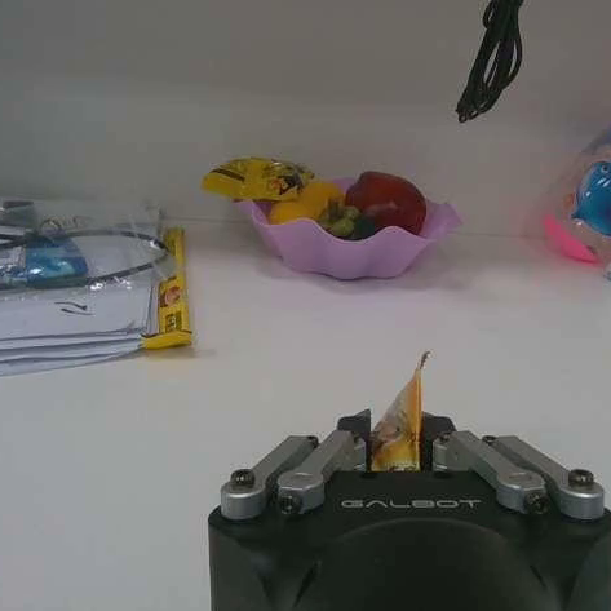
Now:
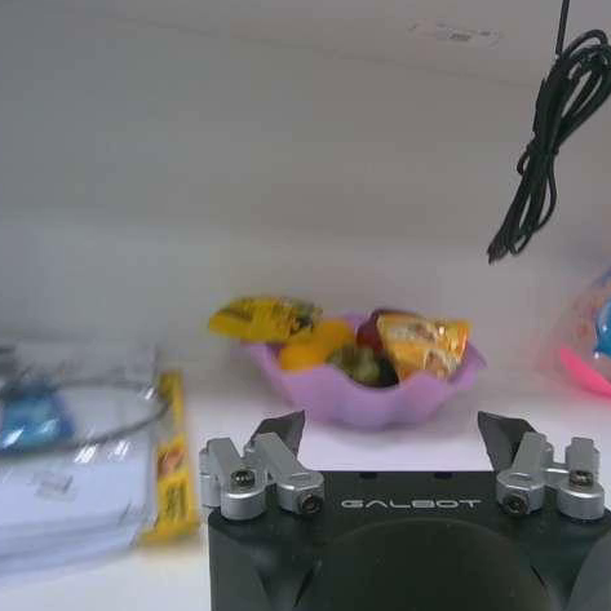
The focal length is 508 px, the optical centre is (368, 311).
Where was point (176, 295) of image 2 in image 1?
[175, 158]
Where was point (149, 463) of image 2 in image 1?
[152, 293]
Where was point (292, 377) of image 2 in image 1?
[277, 230]
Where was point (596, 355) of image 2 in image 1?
[578, 223]
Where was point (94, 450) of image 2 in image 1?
[105, 282]
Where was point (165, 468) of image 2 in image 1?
[166, 299]
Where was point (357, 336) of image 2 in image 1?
[345, 197]
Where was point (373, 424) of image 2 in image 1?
[352, 274]
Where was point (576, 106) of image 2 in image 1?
out of view
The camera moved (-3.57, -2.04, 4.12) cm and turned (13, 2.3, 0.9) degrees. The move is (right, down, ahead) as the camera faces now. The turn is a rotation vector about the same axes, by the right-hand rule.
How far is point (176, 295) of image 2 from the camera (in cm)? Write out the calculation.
In image 1: (175, 158)
Lens distortion: small
Corrected for the turn = (175, 158) rotated by (-13, -2.3, -0.9) degrees = (158, 279)
Disparity in x = 158 − 176 = -18 px
Pixels from centre = 158 − 368 = -210 px
Depth = (focal length × move right − pixels from centre × move ahead) ÷ disparity = (508 × (-3.57) − (-210) × 4.12) ÷ (-18) = (-1813.56 − (-865.2)) ÷ (-18) = -948.36 ÷ (-18) = 52.7 cm
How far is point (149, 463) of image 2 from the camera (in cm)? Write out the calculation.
In image 1: (152, 293)
Lens distortion: small
Corrected for the turn = (152, 293) rotated by (-13, -2.3, -0.9) degrees = (124, 414)
Disparity in y = 414 − 463 = -49 px
Pixels from centre = 414 − 311 = 103 px
Depth = (focal length × move down − pixels from centre × move ahead) ÷ disparity = (508 × (-2.04) − 103 × 4.12) ÷ (-49) = (-1036.32 − 424.36) ÷ (-49) = -1460.68 ÷ (-49) = 29.8 cm
